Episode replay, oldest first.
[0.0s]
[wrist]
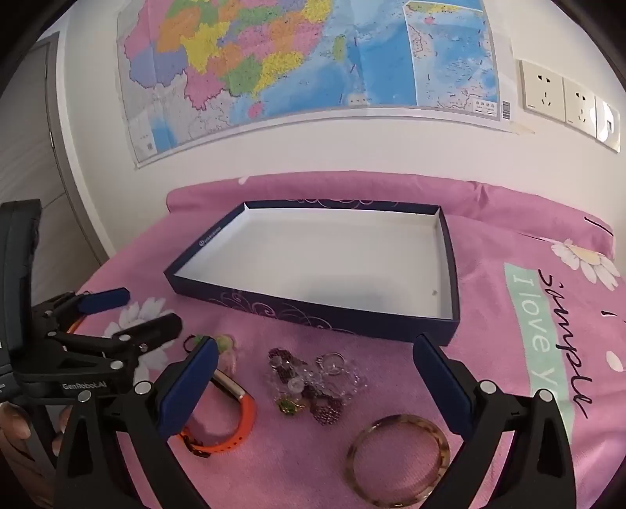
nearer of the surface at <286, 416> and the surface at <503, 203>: surface at <286, 416>
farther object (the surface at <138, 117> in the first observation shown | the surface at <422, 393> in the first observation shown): surface at <138, 117> in the first observation shown
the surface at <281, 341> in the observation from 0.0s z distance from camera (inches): 7.5
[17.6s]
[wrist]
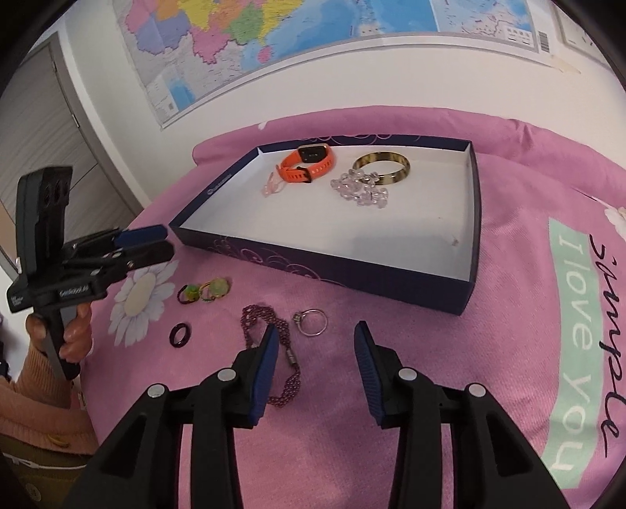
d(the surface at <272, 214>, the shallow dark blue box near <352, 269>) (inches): 5.3
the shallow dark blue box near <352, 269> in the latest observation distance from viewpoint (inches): 5.3
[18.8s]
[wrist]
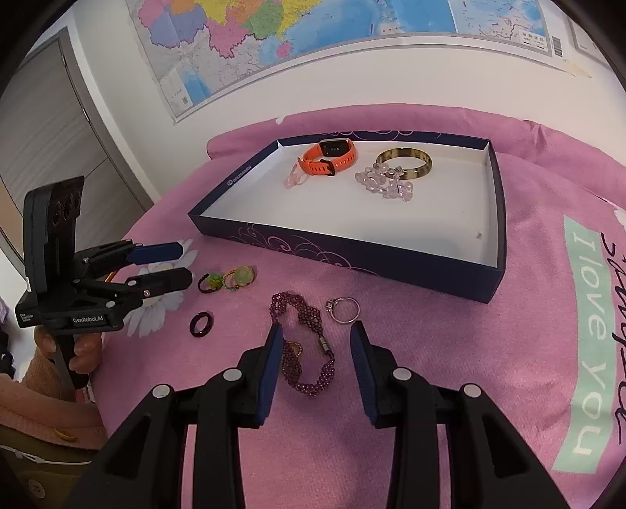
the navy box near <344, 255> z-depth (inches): 6.0
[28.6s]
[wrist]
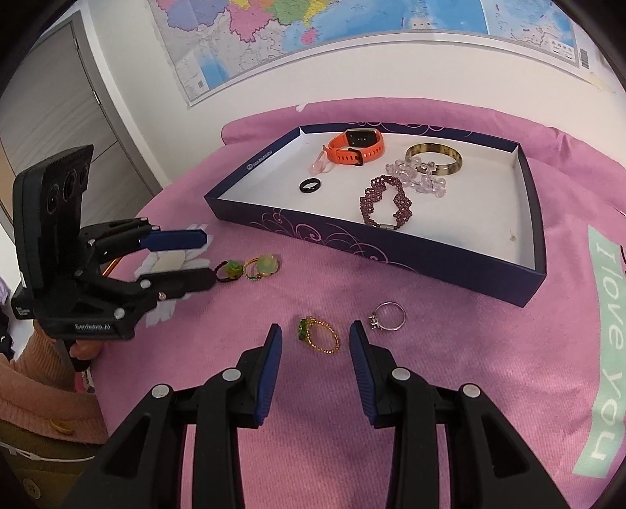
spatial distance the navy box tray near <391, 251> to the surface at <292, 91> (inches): 16.4
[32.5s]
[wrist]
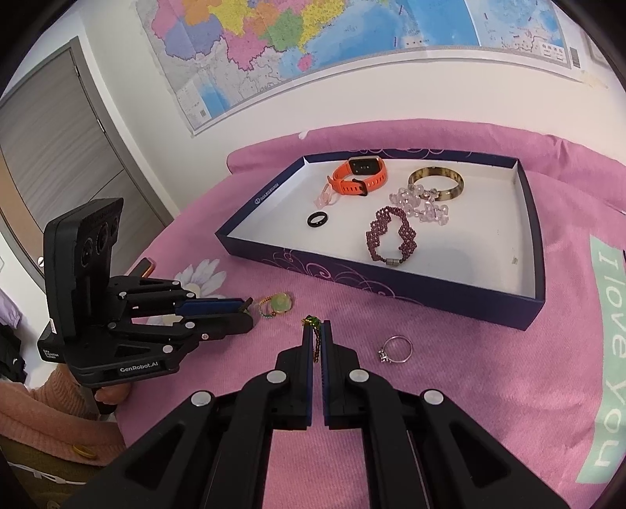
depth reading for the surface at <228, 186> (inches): 18.3
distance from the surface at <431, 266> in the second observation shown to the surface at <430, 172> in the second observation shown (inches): 4.9
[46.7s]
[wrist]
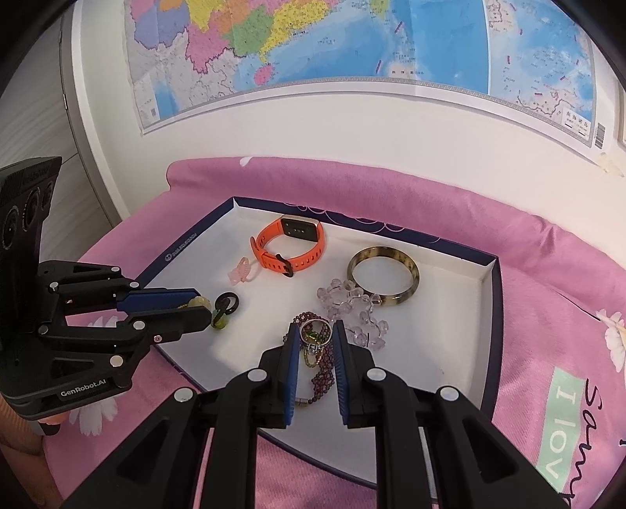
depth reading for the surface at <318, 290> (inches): 7.5
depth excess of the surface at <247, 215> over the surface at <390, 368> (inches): 5.5
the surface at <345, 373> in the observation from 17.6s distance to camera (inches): 4.7
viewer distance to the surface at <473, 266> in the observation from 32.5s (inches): 5.8
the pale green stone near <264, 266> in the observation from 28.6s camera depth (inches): 6.8
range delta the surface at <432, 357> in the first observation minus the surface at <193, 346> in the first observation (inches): -4.2
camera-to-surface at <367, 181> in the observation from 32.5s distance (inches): 9.5
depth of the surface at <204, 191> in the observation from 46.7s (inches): 15.4
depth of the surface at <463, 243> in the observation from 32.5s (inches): 6.4
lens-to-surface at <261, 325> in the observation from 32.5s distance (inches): 7.2
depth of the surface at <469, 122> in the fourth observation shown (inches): 8.8
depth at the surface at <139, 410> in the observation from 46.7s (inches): 5.0
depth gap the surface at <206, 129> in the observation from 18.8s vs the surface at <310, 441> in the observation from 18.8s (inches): 17.4
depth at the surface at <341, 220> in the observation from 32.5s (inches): 9.3
